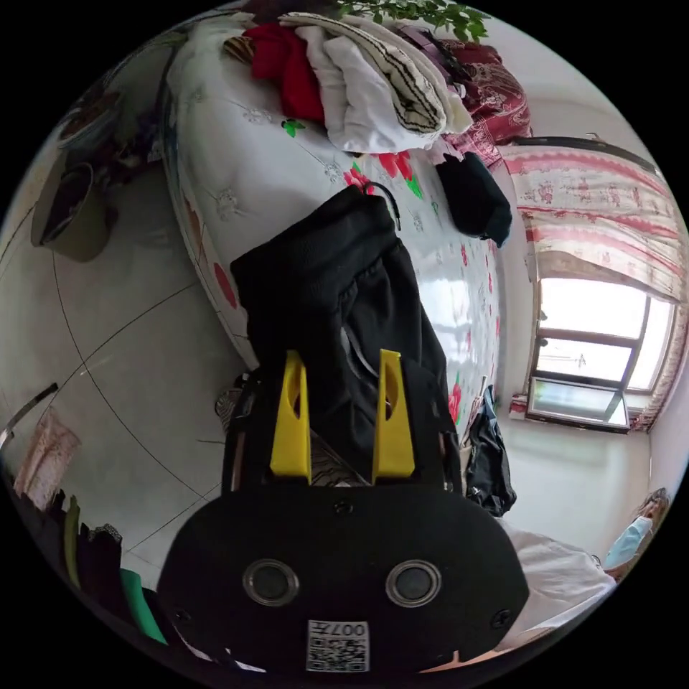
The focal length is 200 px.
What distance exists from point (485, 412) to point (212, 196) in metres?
1.357

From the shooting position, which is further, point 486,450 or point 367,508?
point 486,450

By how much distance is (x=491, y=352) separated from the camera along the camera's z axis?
1.225 m

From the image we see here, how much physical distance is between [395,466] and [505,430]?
282.5 centimetres

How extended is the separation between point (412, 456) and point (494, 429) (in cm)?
122.1

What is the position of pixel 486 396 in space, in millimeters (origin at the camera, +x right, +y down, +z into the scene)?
(855, 292, 1055)

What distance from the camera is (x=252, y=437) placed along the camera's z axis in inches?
2.69

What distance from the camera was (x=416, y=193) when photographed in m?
0.349

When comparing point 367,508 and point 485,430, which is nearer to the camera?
point 367,508

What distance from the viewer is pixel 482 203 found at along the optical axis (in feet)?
1.399

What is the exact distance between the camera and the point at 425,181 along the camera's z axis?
1.269 feet

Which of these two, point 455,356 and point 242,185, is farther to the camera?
point 455,356

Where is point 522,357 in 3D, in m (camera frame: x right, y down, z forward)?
(1.912, 0.094, 1.731)

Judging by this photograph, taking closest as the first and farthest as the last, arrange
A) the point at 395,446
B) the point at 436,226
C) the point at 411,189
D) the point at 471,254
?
the point at 395,446, the point at 411,189, the point at 436,226, the point at 471,254

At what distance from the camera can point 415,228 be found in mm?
344

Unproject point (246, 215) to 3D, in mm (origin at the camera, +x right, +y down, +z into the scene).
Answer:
(-96, -125, 151)

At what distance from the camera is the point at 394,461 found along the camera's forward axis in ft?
0.208

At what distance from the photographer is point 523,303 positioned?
4.848 ft

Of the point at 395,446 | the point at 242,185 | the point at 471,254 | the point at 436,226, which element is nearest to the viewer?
the point at 395,446

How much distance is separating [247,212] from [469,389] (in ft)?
3.014

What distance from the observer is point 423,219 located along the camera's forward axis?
0.369 metres

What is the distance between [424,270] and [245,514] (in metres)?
0.433

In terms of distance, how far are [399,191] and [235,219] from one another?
30.4 centimetres
